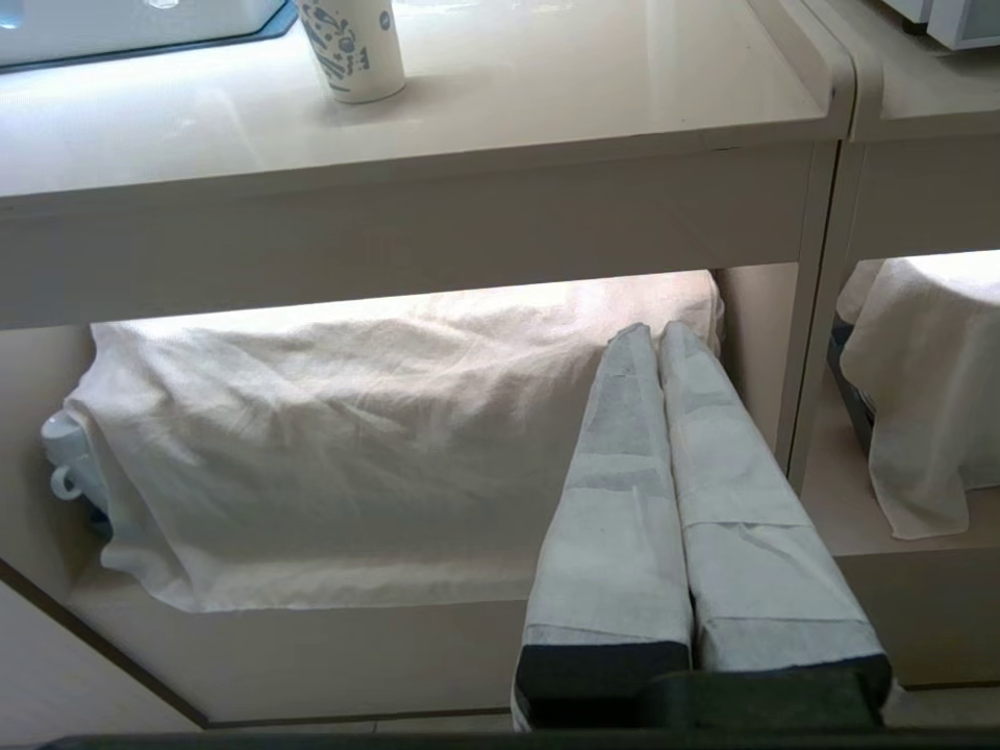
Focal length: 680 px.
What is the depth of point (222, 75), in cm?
55.7
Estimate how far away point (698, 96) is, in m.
0.430
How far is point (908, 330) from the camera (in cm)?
71.8
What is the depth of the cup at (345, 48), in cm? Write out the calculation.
Physical size ~ 5.5 cm
Edges: (316, 54), (397, 40)
Size in the image = sqrt((397 - 316)**2 + (54 - 40)**2) = 82 px
Depth = focal length * physical size / size in the image = 680 * 5.5 / 82 = 45.6 cm
